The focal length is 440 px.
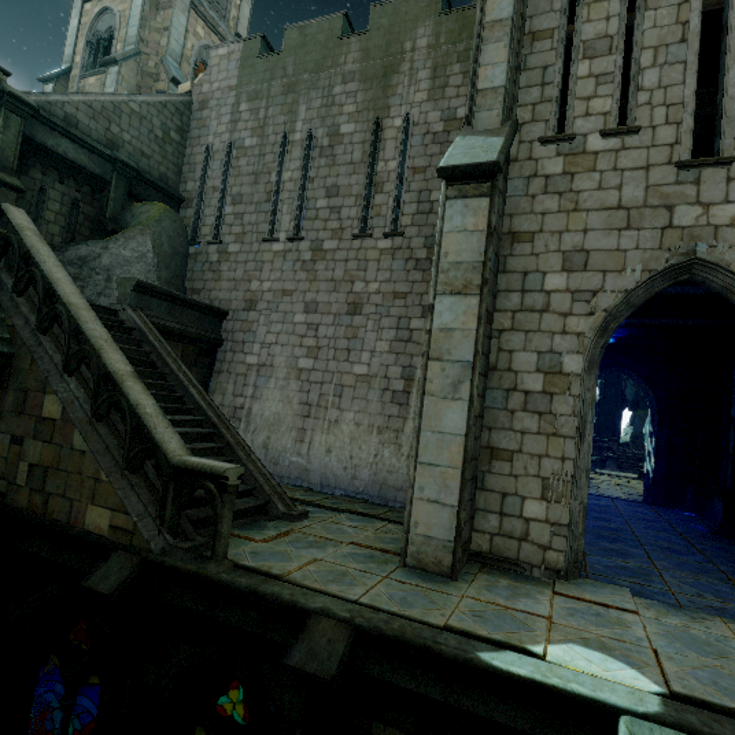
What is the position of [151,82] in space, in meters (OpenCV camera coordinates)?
(-9.08, -12.04, 19.68)

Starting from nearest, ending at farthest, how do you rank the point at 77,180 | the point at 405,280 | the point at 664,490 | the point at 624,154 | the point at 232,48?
the point at 624,154, the point at 405,280, the point at 77,180, the point at 664,490, the point at 232,48

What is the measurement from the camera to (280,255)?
13.8 metres

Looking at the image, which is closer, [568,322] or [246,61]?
[568,322]

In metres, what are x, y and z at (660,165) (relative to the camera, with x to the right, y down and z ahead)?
(4.57, -3.14, 6.62)

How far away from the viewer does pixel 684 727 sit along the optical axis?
3.36 meters

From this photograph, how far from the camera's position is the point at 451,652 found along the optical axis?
4228mm

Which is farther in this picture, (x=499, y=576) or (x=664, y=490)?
(x=664, y=490)

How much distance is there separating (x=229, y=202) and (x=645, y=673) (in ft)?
51.5

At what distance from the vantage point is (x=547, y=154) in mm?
7383

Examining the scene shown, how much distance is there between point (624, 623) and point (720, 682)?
124 cm

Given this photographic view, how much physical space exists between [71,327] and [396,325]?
6.90m

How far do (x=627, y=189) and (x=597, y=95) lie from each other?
1.77 meters

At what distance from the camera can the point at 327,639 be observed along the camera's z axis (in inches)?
182

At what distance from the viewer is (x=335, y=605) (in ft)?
16.4

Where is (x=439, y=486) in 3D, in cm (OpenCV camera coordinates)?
(107, 175, 634)

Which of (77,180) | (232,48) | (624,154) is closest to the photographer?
(624,154)

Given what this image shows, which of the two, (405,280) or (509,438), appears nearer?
(509,438)

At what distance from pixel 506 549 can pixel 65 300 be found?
27.2 ft

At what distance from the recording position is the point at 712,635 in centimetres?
502

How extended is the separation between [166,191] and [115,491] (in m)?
12.1

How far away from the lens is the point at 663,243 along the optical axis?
6.45 m

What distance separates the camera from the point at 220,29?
2220cm
